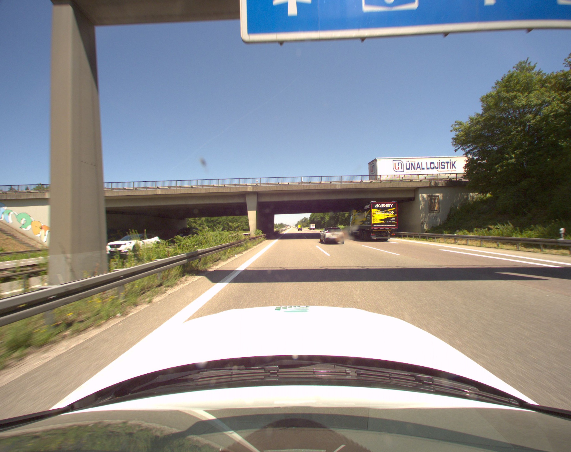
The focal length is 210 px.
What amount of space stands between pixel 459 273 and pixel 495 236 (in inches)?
606

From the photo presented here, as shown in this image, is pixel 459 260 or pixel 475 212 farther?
pixel 475 212

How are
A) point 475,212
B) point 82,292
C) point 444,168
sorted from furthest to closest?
1. point 444,168
2. point 475,212
3. point 82,292

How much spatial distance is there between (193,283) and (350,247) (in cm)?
1224

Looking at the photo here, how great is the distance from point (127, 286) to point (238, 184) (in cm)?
2228

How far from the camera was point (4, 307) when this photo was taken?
2480mm

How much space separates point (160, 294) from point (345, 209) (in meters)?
45.2

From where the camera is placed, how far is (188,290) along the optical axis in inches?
210

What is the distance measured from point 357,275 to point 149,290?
565cm

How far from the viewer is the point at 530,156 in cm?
1767

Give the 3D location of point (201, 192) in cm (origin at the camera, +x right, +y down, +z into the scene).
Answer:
(-1028, -368, 2504)

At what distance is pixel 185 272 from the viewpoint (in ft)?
23.0

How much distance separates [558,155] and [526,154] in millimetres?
1834

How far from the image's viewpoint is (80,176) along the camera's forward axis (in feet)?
15.4

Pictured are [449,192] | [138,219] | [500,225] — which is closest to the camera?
[500,225]

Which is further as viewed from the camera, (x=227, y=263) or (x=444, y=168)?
(x=444, y=168)

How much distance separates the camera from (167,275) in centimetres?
632

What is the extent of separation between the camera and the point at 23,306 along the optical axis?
2.72 metres

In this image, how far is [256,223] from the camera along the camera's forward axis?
27100mm

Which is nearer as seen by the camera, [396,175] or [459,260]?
[459,260]

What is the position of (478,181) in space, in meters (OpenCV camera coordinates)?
(19.39, -4.31, 21.88)

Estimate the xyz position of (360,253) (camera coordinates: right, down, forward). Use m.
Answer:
(4.04, 1.61, 12.15)

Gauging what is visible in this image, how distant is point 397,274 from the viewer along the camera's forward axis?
6761 millimetres
